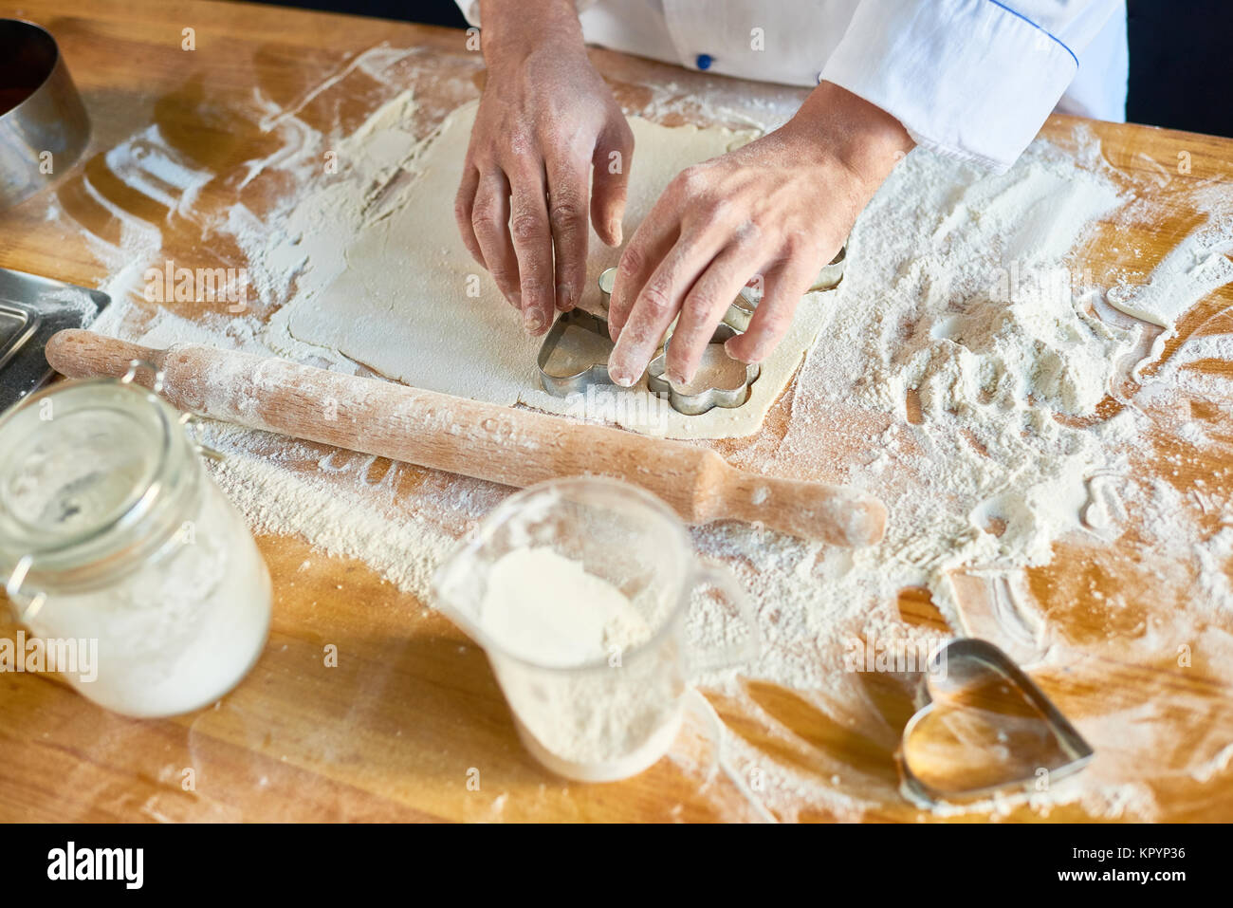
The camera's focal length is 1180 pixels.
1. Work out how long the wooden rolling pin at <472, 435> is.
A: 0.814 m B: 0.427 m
B
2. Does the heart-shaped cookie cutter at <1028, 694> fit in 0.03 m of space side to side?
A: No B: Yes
A
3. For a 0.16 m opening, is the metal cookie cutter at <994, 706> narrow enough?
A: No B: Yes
B
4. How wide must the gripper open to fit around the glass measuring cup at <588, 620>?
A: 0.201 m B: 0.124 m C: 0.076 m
B
